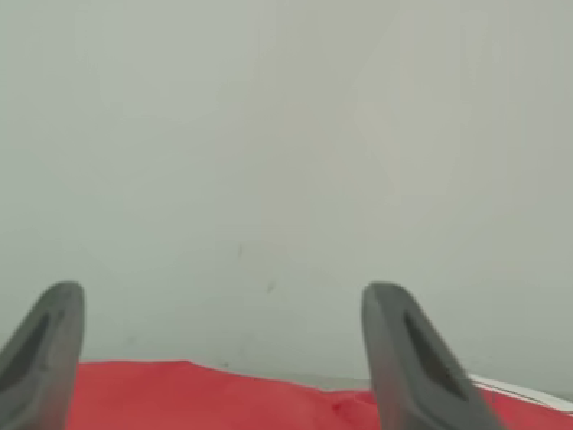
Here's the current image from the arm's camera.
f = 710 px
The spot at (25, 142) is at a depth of 20.7in.
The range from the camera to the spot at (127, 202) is 22.1in.
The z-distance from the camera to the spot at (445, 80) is 23.5in.
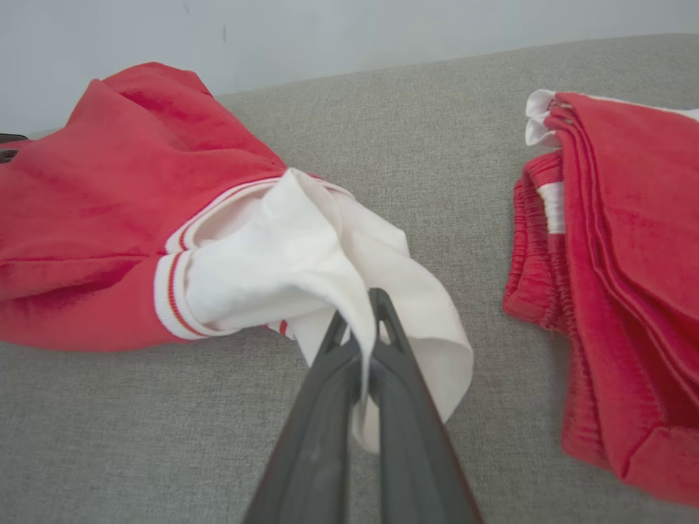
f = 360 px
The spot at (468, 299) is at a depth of 6.1in.
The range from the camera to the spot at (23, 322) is 6.3in.
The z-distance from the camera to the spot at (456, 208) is 7.3in.
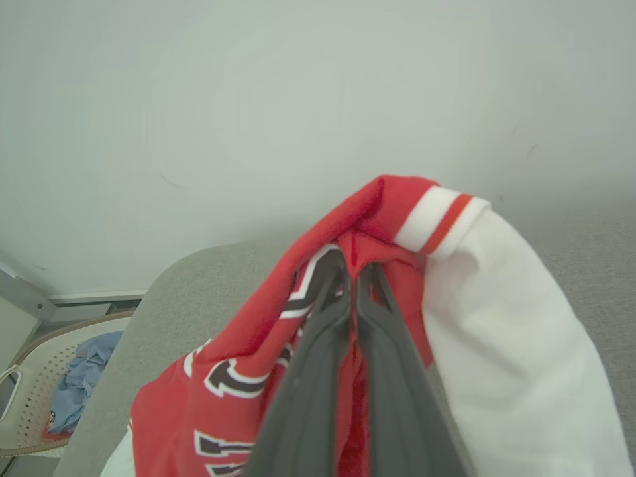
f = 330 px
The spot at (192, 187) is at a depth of 22.1in.
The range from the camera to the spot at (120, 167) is 21.8in.
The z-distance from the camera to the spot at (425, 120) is 15.9in.
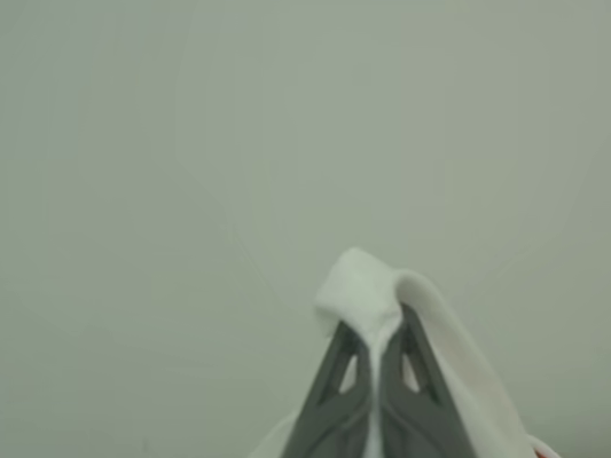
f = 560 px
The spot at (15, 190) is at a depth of 13.4in.
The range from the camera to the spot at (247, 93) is 14.2in.
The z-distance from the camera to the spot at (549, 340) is 20.2in.
